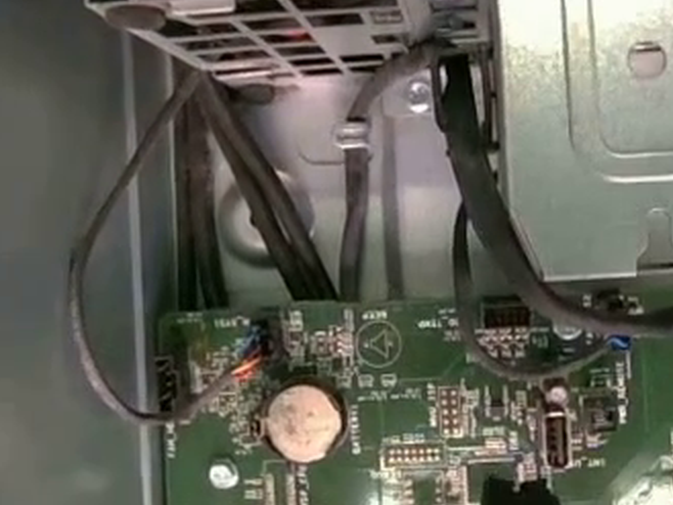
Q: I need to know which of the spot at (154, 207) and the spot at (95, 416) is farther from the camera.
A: the spot at (154, 207)
